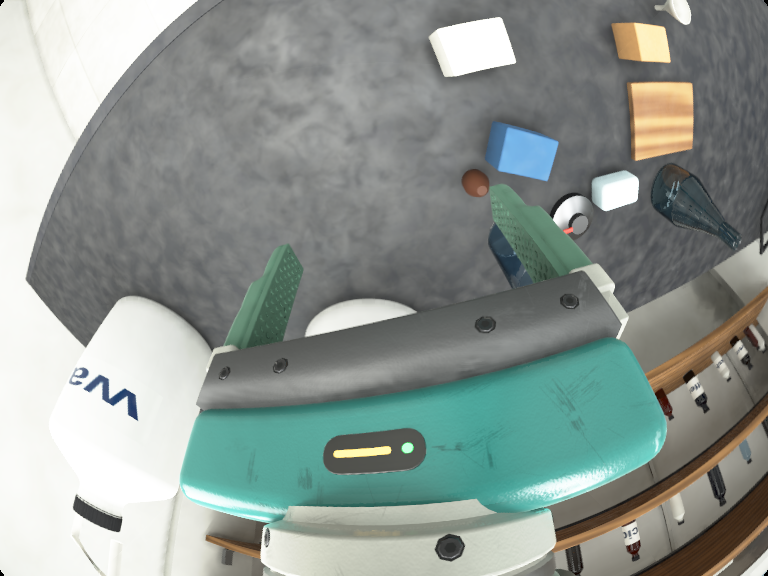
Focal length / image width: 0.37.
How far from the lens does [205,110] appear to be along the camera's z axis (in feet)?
0.969

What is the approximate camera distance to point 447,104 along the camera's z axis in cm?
31.6

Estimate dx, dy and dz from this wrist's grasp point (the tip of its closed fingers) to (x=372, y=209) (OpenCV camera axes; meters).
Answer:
(-0.020, -0.085, 0.267)

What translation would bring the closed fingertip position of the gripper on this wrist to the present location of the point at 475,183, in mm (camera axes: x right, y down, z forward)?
(117, -105, 197)

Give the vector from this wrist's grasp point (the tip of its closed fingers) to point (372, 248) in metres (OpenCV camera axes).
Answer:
(-0.022, -0.032, 0.312)

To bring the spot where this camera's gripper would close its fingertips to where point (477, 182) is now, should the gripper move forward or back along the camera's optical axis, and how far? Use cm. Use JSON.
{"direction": "forward", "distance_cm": 19.6}

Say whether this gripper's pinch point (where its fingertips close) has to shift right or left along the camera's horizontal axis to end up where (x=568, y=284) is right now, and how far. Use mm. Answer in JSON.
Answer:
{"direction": "right", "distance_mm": 41}

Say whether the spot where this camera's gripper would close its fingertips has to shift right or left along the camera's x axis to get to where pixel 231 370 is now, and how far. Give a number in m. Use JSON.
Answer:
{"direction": "left", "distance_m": 0.046}

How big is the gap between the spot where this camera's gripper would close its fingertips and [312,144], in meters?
0.275

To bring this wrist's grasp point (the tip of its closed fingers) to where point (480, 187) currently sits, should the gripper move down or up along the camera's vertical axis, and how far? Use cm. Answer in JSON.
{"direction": "up", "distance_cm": 9.9}

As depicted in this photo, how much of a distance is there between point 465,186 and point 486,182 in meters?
0.030

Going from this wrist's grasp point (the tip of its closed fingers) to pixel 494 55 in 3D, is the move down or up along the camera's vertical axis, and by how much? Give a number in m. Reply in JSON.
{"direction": "up", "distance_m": 0.227}

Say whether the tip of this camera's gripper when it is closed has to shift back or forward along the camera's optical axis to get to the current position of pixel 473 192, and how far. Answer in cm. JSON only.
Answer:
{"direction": "forward", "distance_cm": 20.5}

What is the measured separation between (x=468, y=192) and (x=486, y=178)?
0.105 feet

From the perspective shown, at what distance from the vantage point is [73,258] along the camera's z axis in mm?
424

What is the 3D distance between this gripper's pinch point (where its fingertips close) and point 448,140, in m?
0.275

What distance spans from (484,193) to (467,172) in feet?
0.136

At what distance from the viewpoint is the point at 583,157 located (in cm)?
34.9

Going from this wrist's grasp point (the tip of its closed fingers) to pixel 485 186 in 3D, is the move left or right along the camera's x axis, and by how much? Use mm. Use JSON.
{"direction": "right", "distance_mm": 130}

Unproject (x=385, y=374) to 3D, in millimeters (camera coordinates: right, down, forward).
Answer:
(0, 18, 58)
